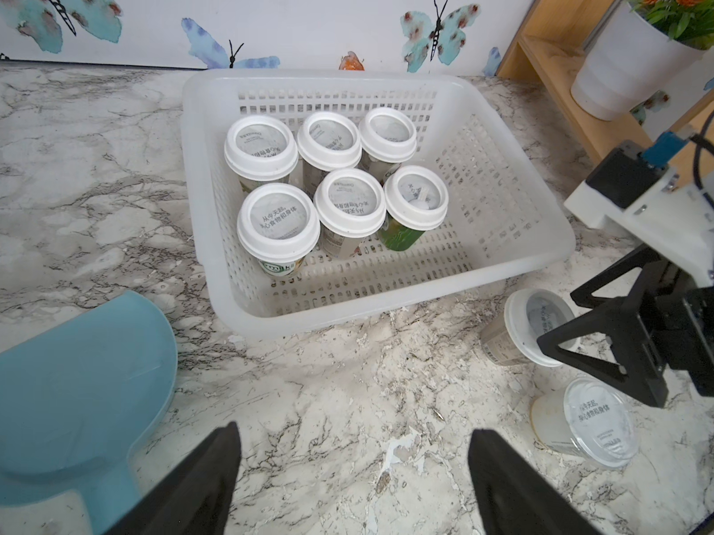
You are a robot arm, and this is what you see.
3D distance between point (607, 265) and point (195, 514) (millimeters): 582
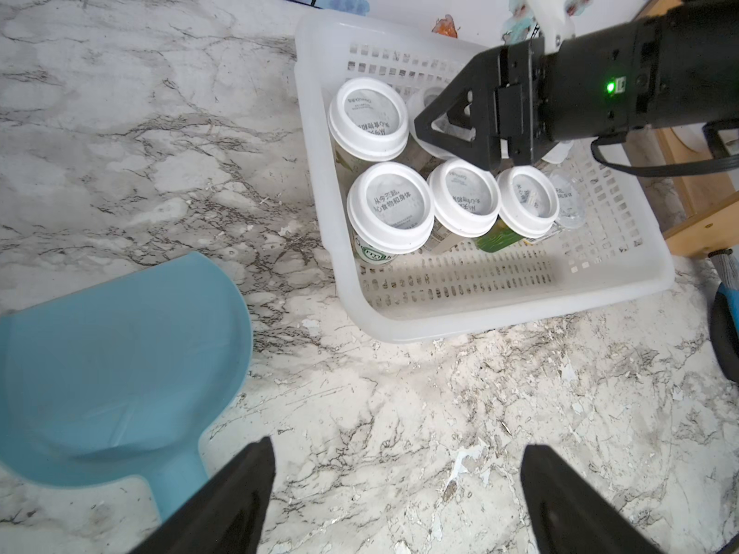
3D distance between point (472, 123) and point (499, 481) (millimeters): 290
